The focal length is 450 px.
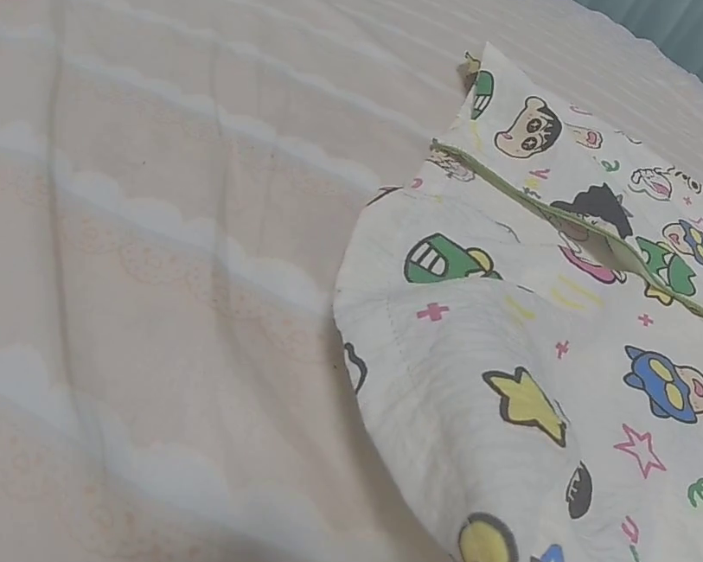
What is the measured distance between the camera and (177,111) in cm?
22.2

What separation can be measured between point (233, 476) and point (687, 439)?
175 millimetres

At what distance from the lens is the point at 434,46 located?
0.379 m

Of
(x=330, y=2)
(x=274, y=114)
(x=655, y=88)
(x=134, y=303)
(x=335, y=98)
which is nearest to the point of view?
(x=134, y=303)

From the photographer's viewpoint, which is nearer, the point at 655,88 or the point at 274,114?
the point at 274,114

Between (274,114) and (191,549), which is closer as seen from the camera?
(191,549)

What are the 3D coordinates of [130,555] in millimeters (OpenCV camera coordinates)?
(-58, 63, 97)

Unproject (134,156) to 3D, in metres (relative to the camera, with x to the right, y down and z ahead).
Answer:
(-0.095, -0.053, 0.192)

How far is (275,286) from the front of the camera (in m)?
0.163

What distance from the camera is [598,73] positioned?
20.40 inches

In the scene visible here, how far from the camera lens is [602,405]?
0.490ft

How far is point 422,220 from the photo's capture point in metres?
0.169

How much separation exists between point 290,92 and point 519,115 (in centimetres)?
14.1

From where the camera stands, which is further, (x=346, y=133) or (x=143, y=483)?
(x=346, y=133)

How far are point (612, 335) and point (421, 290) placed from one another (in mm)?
102

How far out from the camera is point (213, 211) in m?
0.181

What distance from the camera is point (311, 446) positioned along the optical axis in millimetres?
125

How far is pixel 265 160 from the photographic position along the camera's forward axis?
0.210 metres

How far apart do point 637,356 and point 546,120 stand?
16.4 cm

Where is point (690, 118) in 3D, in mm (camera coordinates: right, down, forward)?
(519, -283, 563)

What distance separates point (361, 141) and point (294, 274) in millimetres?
105

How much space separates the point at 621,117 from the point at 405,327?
0.452 meters

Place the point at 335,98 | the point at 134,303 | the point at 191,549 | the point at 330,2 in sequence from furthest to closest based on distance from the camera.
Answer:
1. the point at 330,2
2. the point at 335,98
3. the point at 134,303
4. the point at 191,549
